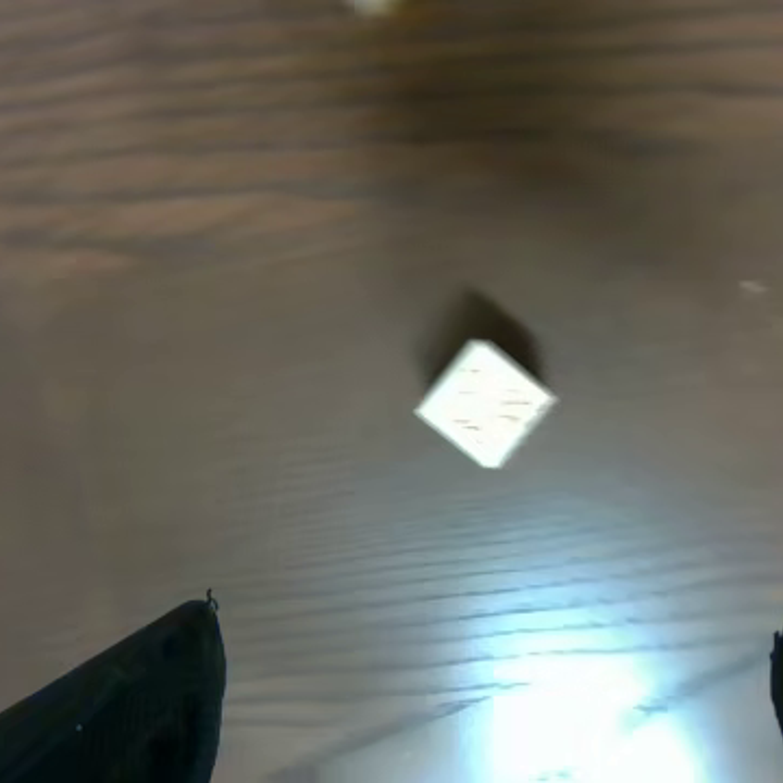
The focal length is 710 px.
How far are you from the block at (486, 403)? Measure from the fingertips.
=> 5.1 inches.
